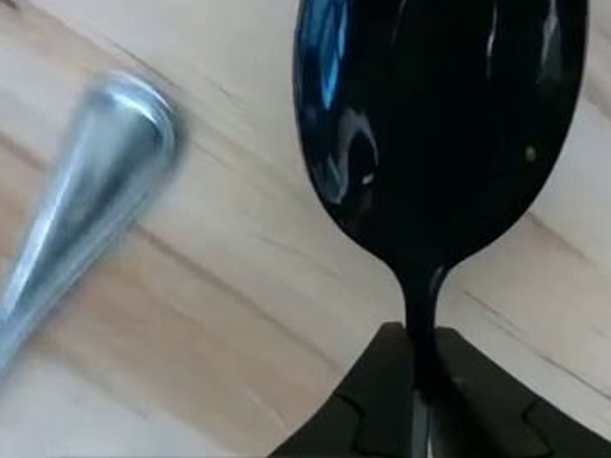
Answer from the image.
In the tool frame, the up-or-down offset from the tool line to the black spoon is 6 centimetres up.
Lining my fingers up with the metal utensil at pixel (121, 145) takes a sideways move of 6 centimetres to the left.
